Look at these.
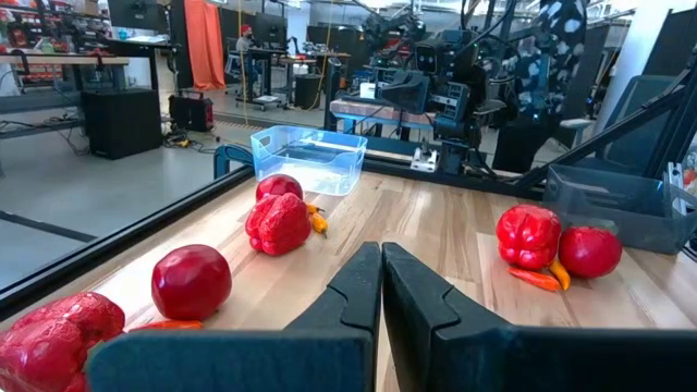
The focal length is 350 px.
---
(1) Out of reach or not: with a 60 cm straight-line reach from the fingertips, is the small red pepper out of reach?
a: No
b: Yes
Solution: a: No
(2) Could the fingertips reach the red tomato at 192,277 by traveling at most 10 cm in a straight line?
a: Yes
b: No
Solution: b: No
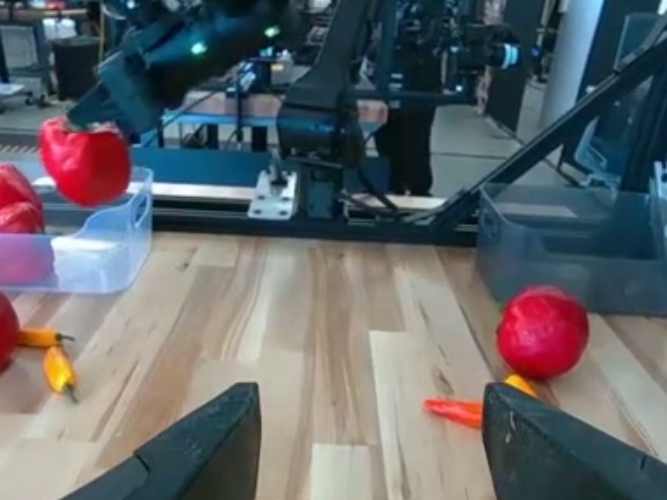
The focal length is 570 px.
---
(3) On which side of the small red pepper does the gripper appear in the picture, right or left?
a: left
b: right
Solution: b: right
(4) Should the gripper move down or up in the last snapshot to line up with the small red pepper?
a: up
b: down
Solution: a: up
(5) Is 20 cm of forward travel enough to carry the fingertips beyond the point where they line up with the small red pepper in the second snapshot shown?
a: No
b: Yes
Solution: a: No
